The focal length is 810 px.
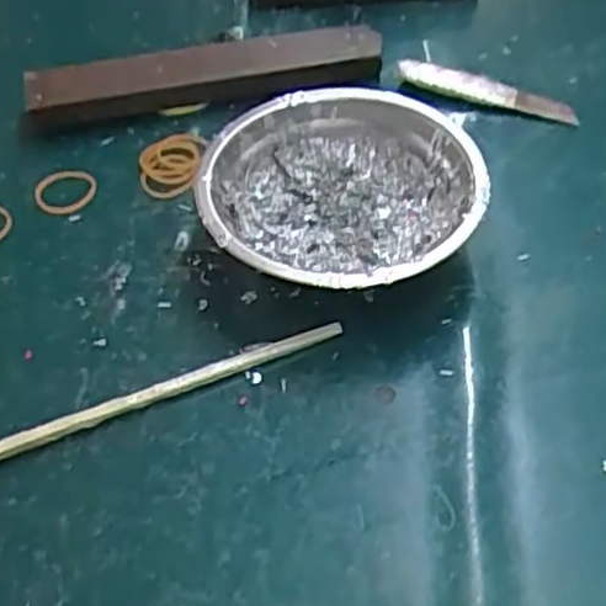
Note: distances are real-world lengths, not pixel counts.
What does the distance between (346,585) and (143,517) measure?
80 millimetres

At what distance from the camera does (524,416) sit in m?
0.324

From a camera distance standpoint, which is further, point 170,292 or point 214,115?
point 214,115

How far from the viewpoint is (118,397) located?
335mm

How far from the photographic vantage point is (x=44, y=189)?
0.421m

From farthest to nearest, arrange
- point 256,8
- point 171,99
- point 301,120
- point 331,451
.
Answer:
point 256,8 > point 171,99 > point 301,120 > point 331,451

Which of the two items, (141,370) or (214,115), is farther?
(214,115)

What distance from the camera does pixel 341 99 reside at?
1.339 ft

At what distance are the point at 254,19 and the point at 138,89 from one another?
0.105m

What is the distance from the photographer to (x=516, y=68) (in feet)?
1.524

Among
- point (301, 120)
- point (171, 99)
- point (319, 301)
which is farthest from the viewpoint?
point (171, 99)

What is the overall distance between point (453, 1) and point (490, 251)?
0.714 feet

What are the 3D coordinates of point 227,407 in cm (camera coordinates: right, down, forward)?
(-3.1, 4.3, 33.7)

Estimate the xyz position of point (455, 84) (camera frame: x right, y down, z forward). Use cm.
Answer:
(8.4, -12.1, 44.6)

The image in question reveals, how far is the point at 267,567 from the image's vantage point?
0.295 metres

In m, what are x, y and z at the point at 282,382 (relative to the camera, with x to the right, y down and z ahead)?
(-0.009, 0.034, 0.344)

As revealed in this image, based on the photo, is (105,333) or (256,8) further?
(256,8)

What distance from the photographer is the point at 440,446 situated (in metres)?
0.318

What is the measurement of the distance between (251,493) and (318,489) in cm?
2.6

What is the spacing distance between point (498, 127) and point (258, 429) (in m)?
0.222

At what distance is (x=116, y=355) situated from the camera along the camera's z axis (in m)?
0.357

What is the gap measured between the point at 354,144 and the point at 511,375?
0.147 m

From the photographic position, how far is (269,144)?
0.403 metres
